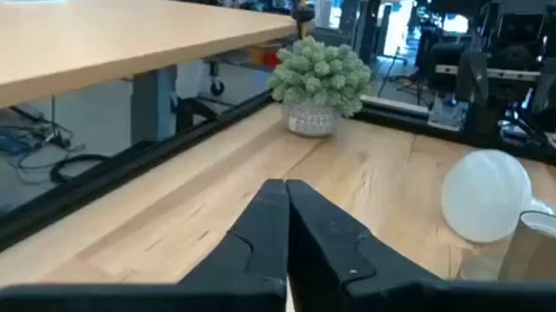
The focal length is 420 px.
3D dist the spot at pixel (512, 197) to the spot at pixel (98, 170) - 436 millimeters
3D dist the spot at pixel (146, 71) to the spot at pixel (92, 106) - 2193 millimeters
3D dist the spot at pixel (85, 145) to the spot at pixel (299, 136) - 1689 millimeters
